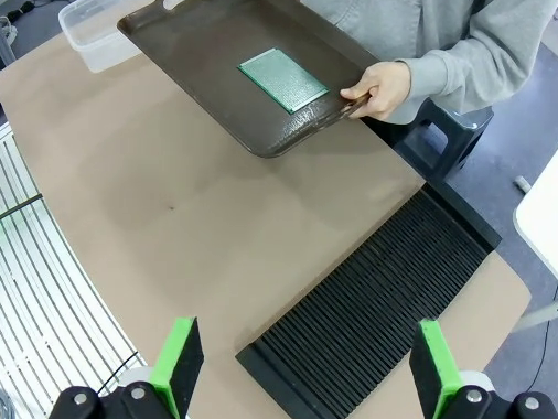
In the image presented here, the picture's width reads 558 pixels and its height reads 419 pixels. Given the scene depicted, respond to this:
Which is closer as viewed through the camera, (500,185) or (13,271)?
(13,271)

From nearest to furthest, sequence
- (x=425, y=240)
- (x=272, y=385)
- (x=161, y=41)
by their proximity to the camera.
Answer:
(x=272, y=385) < (x=161, y=41) < (x=425, y=240)

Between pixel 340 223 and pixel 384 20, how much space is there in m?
0.387

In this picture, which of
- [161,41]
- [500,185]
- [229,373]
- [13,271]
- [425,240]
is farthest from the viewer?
[500,185]

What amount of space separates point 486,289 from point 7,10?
120.82 inches

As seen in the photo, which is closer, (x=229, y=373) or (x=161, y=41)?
(x=229, y=373)

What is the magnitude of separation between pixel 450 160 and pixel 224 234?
1227mm

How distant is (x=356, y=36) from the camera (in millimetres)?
719

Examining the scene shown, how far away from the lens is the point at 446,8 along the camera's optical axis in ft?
1.963

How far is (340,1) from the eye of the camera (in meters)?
0.708

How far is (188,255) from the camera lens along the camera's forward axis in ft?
2.106

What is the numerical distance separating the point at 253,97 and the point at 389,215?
327mm

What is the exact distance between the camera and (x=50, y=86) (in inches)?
30.45

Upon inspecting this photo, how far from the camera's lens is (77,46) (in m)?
0.700

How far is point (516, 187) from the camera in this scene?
1.784 metres

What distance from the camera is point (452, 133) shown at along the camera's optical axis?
1455mm

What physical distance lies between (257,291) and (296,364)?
13.3cm

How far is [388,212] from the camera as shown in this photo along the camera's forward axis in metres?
0.710

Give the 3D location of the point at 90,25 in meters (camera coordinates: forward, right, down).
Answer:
(0.849, -0.477, -0.461)

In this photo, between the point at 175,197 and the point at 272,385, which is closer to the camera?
the point at 272,385

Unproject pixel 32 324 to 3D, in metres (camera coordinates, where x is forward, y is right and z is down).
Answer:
(0.682, -0.509, 0.232)

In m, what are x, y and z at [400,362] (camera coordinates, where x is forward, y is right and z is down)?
(0.582, 0.193, 0.244)

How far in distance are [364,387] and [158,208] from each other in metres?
0.451
